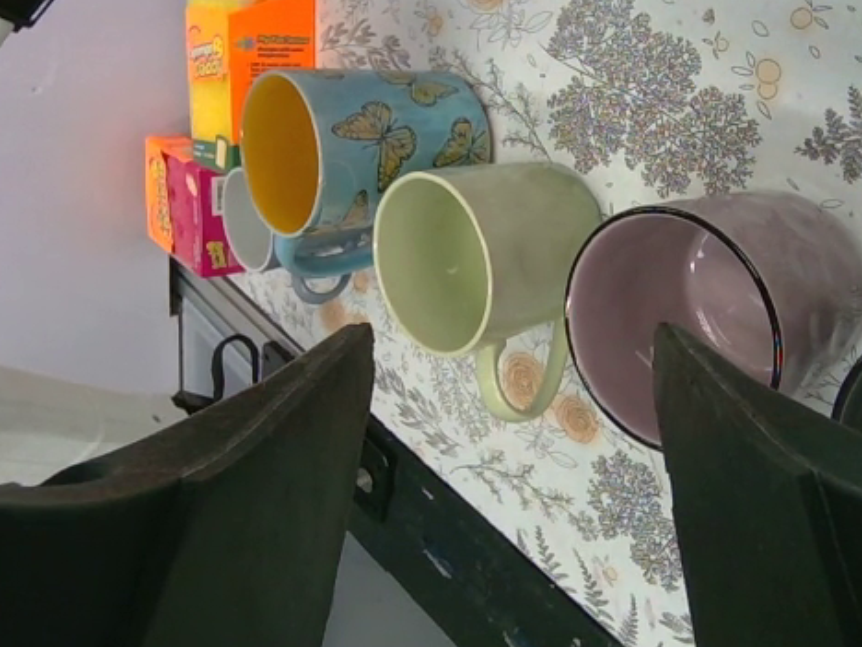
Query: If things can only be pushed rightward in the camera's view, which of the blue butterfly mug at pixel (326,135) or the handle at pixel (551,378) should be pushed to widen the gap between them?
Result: the handle
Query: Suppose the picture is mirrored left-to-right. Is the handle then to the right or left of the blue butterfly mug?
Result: left
